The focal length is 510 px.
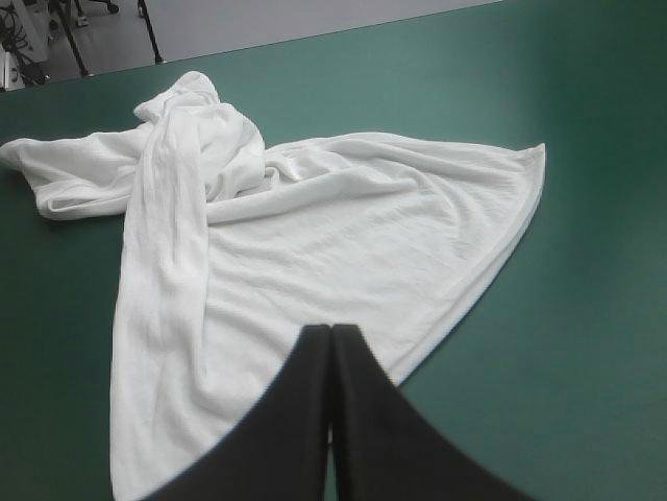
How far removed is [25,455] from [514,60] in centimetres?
64.5

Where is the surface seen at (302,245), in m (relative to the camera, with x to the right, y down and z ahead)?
(-0.021, 0.017, 0.407)

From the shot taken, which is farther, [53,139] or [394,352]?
[53,139]

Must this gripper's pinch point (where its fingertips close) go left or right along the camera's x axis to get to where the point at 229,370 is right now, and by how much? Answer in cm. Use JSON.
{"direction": "left", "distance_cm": 6.4}

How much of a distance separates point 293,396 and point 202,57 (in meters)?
0.718

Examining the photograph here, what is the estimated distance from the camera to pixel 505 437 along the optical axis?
0.915 feet

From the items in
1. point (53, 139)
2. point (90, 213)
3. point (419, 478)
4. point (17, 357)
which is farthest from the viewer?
point (53, 139)

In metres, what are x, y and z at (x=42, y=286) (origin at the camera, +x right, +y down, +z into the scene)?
(-0.216, 0.046, 0.392)

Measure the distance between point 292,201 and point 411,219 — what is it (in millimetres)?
103

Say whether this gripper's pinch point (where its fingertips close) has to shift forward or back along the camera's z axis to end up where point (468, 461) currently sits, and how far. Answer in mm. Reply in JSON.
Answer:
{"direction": "back", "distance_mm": 53}

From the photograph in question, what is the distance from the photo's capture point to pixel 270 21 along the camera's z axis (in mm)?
2231

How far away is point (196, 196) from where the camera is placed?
17.01 inches

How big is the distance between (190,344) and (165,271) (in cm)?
7.1

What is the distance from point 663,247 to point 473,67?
1.146 feet

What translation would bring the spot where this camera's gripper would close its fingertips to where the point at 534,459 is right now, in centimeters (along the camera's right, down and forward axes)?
(10.4, 9.0, 14.9)

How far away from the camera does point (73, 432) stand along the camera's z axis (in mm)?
300

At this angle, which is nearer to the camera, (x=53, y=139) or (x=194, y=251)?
(x=194, y=251)

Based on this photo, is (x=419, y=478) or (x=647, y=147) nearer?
(x=419, y=478)

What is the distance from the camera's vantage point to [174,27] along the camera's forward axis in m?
2.440

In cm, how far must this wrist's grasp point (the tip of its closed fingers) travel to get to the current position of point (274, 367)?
21.5

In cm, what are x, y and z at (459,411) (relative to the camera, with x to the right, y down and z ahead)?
(7.3, 10.6, 29.3)

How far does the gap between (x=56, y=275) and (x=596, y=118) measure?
0.524m

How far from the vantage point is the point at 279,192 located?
17.51 inches

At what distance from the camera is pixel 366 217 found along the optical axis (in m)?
0.427

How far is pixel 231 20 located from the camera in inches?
91.10

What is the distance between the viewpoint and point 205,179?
44.9 cm

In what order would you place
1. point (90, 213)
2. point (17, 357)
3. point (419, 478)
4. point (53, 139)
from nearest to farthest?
point (419, 478)
point (17, 357)
point (90, 213)
point (53, 139)
